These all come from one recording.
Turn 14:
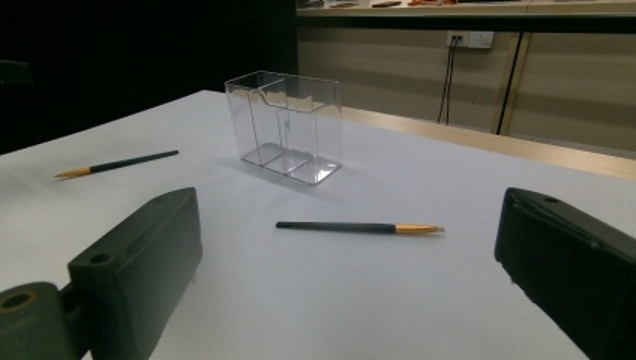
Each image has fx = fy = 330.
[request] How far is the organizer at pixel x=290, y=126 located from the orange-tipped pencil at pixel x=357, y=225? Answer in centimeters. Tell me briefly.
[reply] About 12.4 centimeters, straight-line.
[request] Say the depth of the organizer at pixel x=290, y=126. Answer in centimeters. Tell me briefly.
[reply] That's 33.7 centimeters.
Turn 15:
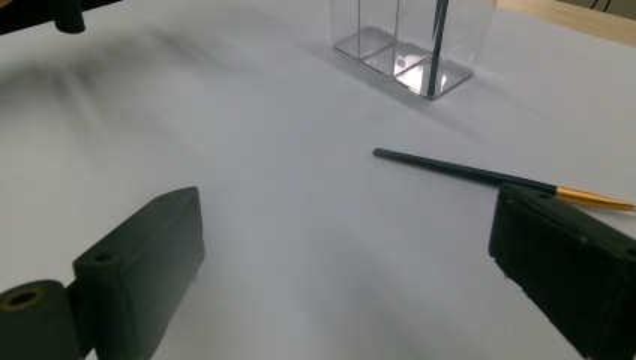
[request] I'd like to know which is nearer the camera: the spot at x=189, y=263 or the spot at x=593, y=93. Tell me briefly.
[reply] The spot at x=189, y=263, by the look of it.
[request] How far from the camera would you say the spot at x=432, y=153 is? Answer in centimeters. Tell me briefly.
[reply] About 22.3 centimeters.
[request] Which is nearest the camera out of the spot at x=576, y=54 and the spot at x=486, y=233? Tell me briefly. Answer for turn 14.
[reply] That's the spot at x=486, y=233.
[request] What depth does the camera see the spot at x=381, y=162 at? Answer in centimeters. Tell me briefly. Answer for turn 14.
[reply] Roughly 39.5 centimeters from the viewpoint.
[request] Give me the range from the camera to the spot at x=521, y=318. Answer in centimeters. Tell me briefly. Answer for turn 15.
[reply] I'd say 15.1 centimeters.
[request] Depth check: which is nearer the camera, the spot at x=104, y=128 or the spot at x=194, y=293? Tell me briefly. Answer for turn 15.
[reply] The spot at x=194, y=293.
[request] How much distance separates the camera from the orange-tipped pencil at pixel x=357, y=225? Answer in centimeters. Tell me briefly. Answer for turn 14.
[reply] 29.2 centimeters from the camera.
